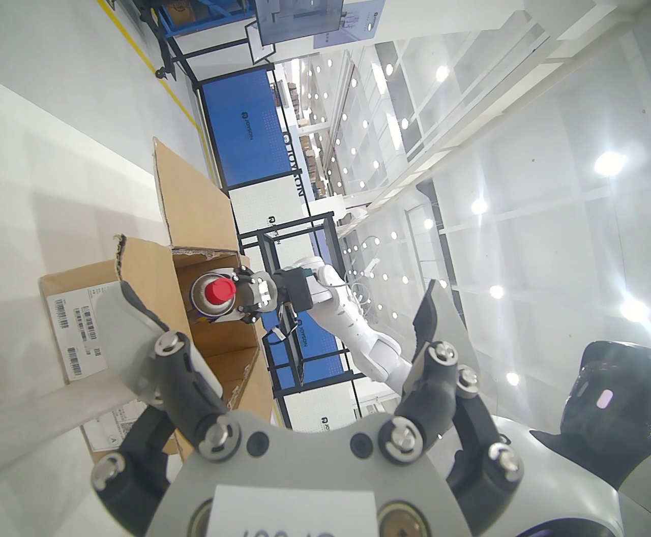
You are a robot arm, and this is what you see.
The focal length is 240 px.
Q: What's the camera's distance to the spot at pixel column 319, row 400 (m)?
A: 3.509 m.
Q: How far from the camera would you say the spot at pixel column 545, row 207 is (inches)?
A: 135.3 in.
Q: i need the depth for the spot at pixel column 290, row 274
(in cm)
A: 36.9 cm.
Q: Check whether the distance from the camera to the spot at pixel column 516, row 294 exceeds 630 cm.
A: No.
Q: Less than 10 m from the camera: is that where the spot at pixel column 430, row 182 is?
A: Yes.
